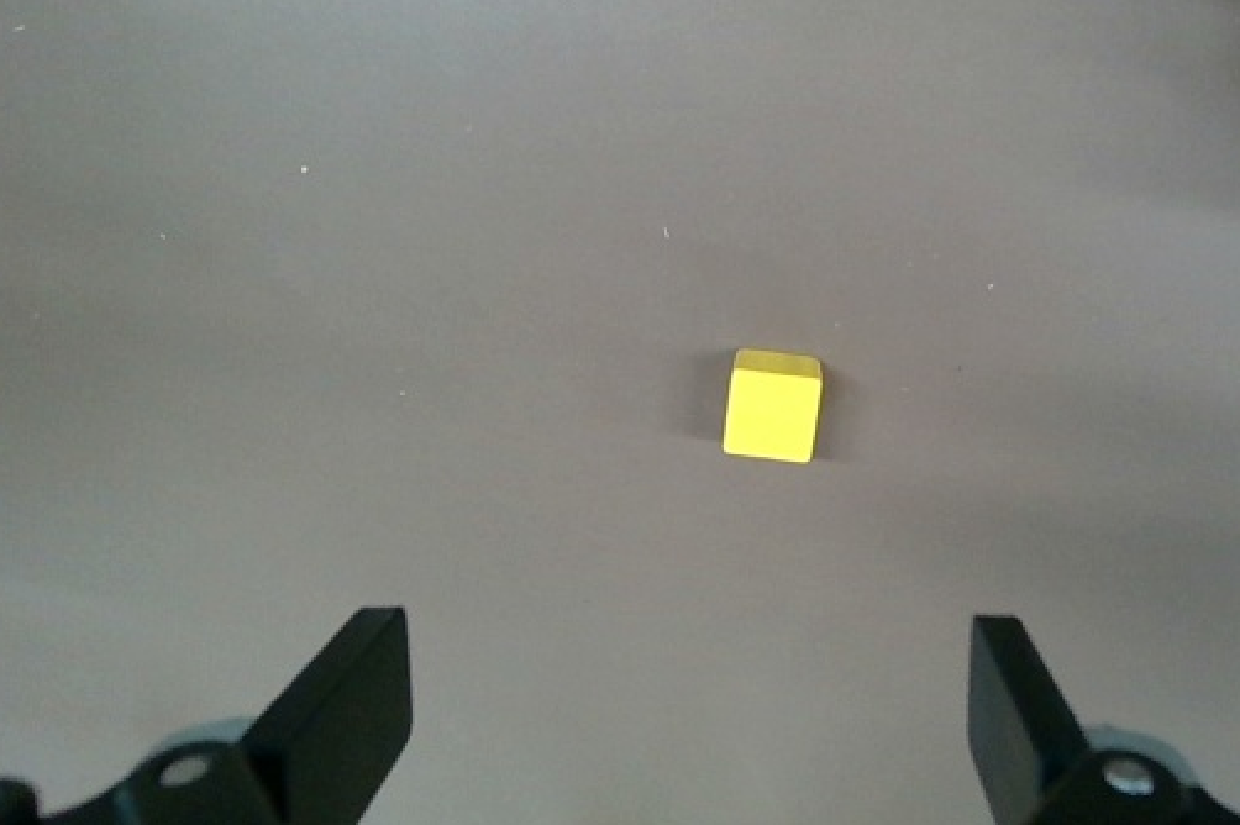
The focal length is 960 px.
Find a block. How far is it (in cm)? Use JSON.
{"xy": [774, 386], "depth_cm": 52.3}
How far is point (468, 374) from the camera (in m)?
0.583
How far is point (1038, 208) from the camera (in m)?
0.539
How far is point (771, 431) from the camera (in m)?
0.526
